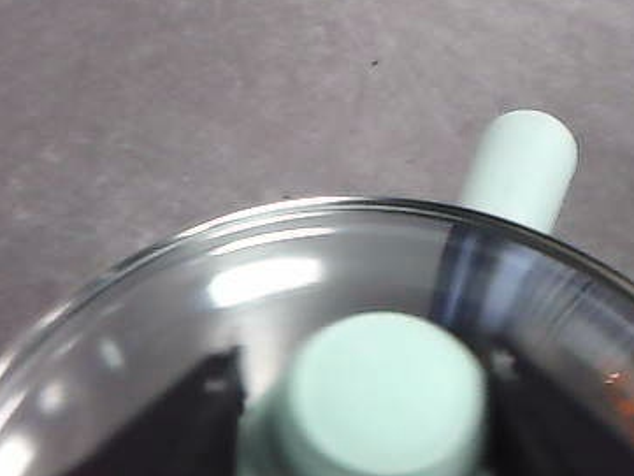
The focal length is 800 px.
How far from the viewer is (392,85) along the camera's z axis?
1.501 ft

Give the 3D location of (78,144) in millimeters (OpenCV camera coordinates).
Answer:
(-124, -49, 421)

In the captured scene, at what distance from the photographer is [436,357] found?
10.9 cm

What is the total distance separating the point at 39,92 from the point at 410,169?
211mm

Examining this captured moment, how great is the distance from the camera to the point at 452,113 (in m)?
0.440

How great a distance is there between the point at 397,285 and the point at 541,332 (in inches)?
1.28

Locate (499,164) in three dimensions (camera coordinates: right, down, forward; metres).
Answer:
(0.052, -0.021, 0.222)

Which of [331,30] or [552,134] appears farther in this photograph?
[331,30]

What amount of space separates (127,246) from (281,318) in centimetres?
22.1

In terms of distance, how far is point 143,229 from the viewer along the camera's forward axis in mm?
382

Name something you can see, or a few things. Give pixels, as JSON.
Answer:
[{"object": "lid", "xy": [315, 332]}]

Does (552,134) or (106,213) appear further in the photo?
(106,213)

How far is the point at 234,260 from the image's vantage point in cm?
17.1

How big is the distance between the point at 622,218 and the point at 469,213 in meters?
0.231

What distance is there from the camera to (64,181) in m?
0.402

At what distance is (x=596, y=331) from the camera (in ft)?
0.539

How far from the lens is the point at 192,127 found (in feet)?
1.414

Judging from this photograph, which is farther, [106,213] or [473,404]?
[106,213]
